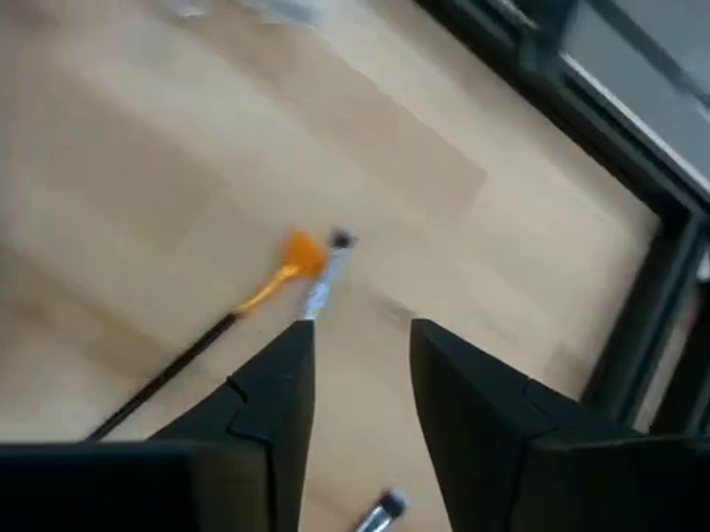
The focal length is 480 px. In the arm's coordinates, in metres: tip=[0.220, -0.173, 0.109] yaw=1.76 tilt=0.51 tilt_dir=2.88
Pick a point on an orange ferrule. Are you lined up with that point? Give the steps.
Orange ferrule: at (274, 282)
Going straight down, the gripper lands at: (286, 325)
Gap right in the image ≈ -0.006 m
Gap up in the image ≈ 0.021 m
Image right, in the arm's axes = (cos(yaw), sin(yaw)) = (cos(1.76), sin(1.76)) = (-0.188, 0.982)
Image up, in the arm's axes = (-sin(yaw), cos(yaw)) = (-0.982, -0.188)
Move = gap right × image right + gap up × image up = -0.006 × (-0.188, 0.982) + 0.021 × (-0.982, -0.188) = (-0.019, -0.010) m
Target = tip + move = (0.220, -0.173) + (-0.019, -0.010) = (0.201, -0.183) m
Distance to move = √((-0.019)² + (-0.010)²) = 0.021 m
Lined up (within 0.02 m)? 0.021 ≥ 0.02, so no
